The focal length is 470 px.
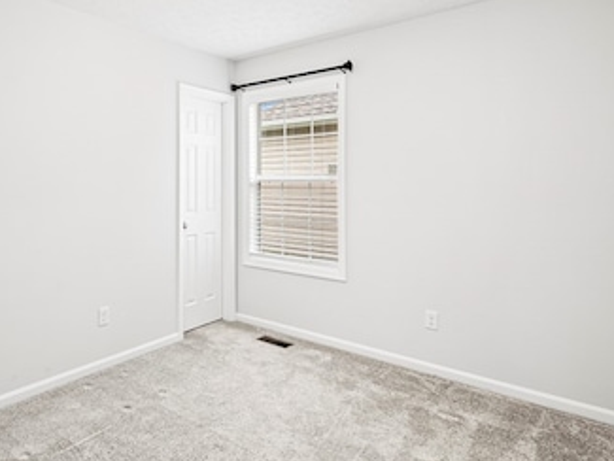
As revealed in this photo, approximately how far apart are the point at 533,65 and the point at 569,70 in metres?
0.18

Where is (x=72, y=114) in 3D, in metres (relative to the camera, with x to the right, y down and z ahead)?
(-1.57, -0.77, 2.78)

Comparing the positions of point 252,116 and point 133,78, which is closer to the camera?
point 133,78

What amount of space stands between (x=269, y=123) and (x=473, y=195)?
1.80 m

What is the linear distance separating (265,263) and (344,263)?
777mm

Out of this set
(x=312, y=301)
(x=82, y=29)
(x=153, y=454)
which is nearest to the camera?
(x=153, y=454)

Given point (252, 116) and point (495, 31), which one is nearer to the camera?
point (495, 31)

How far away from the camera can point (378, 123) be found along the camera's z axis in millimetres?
3717

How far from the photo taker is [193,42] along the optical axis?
11.9ft

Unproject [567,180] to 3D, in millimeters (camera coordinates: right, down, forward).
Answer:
(1441, -329, 3177)

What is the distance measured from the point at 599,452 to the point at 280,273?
2271 mm

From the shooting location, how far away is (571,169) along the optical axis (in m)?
3.16

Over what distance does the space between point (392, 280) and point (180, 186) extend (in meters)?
1.79

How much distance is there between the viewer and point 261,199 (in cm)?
438

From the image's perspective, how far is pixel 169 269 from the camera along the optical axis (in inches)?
147

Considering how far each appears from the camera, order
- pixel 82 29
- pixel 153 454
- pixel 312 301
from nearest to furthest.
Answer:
pixel 153 454
pixel 82 29
pixel 312 301

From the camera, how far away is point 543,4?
3110 mm

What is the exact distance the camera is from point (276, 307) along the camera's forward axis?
4.32 m

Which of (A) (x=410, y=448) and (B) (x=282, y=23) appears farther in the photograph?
(B) (x=282, y=23)

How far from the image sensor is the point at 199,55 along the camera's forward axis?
3886 millimetres

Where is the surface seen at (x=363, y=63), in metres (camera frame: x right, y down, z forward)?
(0.39, -1.32, 3.72)

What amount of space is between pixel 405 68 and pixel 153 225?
222 centimetres

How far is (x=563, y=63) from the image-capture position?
310cm
